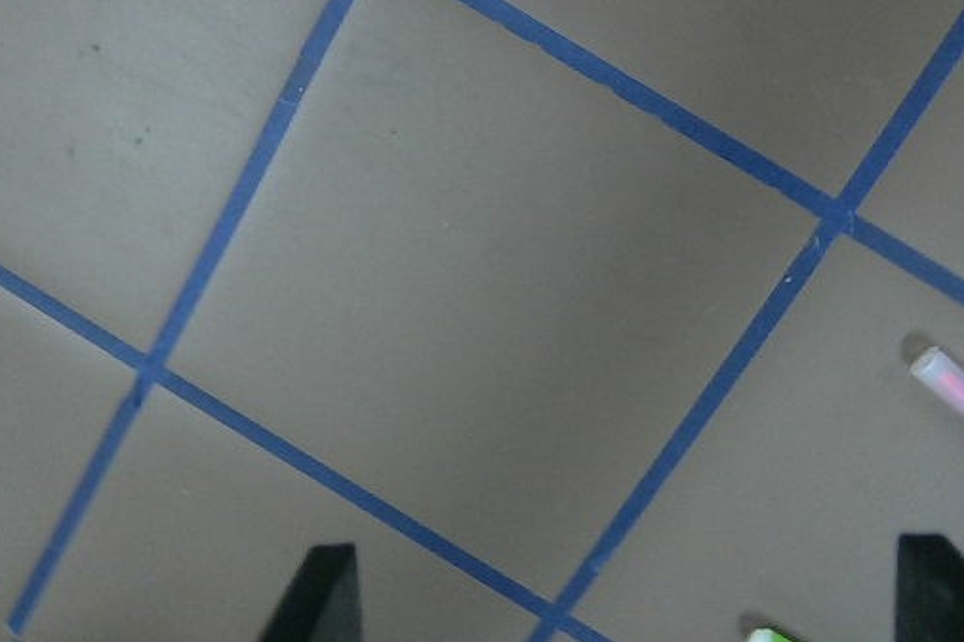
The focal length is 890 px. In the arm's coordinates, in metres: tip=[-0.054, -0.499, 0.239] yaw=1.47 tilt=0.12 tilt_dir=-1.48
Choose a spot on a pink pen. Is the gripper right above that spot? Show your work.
Pink pen: pixel (936, 370)
Going straight down, the gripper lands at: (649, 291)
Offset right in the image ≈ 0.124 m
Offset up in the image ≈ -0.032 m
Image right, in the arm's axes = (cos(yaw), sin(yaw)) = (cos(1.47), sin(1.47)) = (0.101, 0.995)
Image up, in the arm's axes = (-sin(yaw), cos(yaw)) = (-0.995, 0.101)
Move = offset right · image right + offset up · image up = 0.124 · (0.101, 0.995) + (-0.032) · (-0.995, 0.101) = (0.044, 0.120) m
Goal = tip + move = (-0.054, -0.499) + (0.044, 0.120) = (-0.010, -0.379) m
Distance to move = √(0.044² + 0.120²) = 0.128 m
Lined up (within 0.02 m)? 0.128 ≥ 0.02, so no
